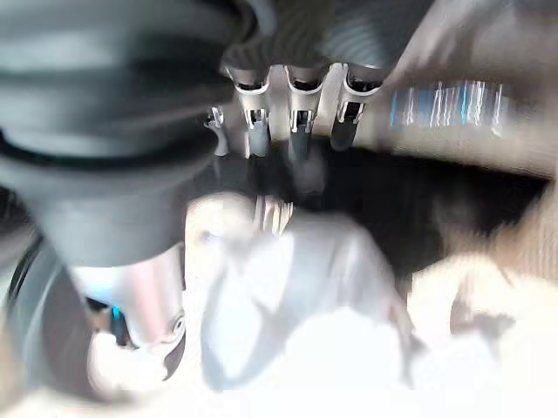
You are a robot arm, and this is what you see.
Q1. From the viewpoint of this shot, is the spot at pixel (161, 207) under 0.1 m away? True or false?
A1. True.

Q2. Who's closer to the camera, the spot at pixel (163, 269) or the spot at pixel (166, 77)?
A2. The spot at pixel (166, 77).

Q3. Distance between the spot at pixel (161, 207) and the spot at pixel (235, 50) please
A3. 0.045 m.

Q4. How far is the spot at pixel (150, 334) from me, looking through this camera?
A4. 0.079 m.

Q5. Find the depth of the spot at pixel (235, 50).
A5. 0.071 m.

